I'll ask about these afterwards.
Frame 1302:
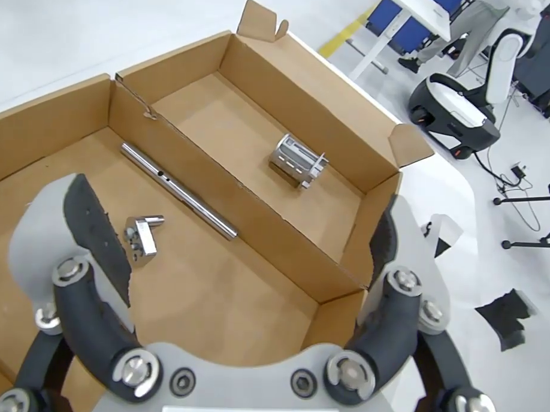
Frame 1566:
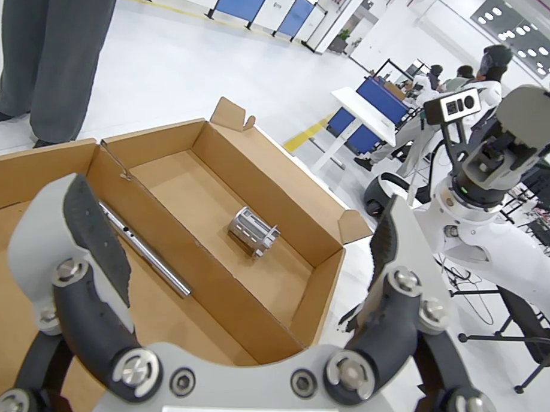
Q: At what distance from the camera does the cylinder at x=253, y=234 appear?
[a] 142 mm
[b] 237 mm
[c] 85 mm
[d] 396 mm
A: d
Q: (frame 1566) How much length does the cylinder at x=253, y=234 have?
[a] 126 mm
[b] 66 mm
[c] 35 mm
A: b
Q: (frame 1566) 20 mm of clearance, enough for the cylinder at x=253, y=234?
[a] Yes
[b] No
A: b
